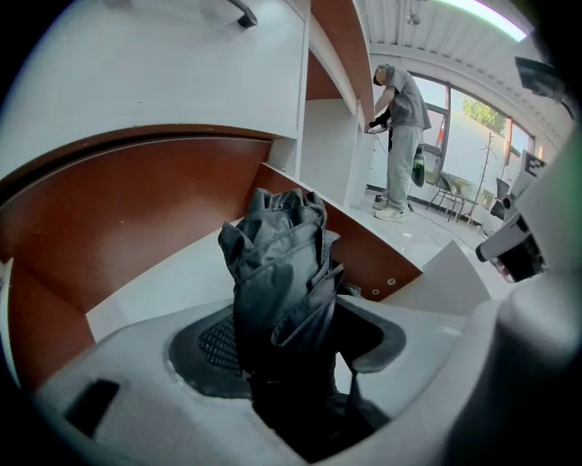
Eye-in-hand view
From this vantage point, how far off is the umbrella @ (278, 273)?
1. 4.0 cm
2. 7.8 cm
2
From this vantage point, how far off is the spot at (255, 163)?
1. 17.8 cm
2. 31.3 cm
1
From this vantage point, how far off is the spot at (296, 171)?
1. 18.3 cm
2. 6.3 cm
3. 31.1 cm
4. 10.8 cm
1
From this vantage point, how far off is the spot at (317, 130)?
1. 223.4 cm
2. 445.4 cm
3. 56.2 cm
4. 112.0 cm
3
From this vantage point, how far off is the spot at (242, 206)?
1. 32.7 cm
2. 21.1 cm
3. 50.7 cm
2
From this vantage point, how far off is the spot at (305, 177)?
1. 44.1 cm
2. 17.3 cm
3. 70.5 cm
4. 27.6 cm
3
